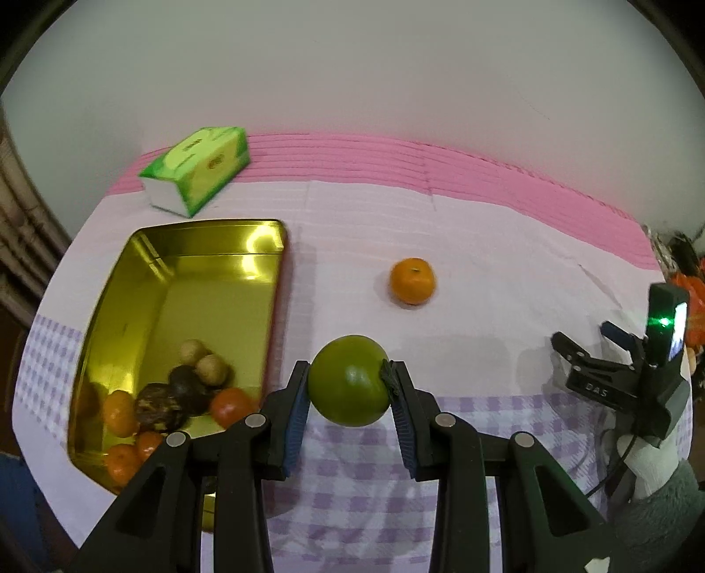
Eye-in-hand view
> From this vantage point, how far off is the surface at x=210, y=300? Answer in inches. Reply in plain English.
8.9 in, roughly.
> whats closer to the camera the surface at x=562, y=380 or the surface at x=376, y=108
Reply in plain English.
The surface at x=562, y=380 is closer.
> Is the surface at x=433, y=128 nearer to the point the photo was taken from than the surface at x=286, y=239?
No.
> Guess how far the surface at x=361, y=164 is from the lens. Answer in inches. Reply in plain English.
The camera is 13.7 in from the surface at x=361, y=164.
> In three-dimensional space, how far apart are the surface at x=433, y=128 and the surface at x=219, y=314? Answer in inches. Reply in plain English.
~16.4 in
